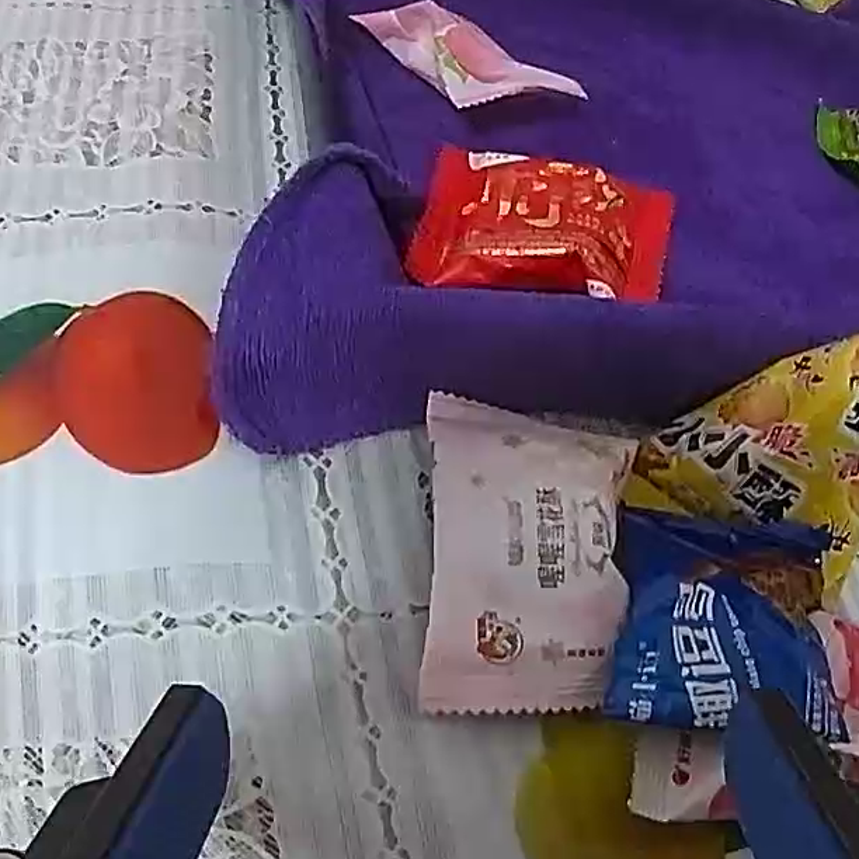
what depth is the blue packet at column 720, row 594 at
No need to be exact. 184 millimetres
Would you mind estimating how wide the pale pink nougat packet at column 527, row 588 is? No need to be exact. 39 millimetres
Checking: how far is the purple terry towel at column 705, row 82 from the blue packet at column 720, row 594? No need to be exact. 256 millimetres
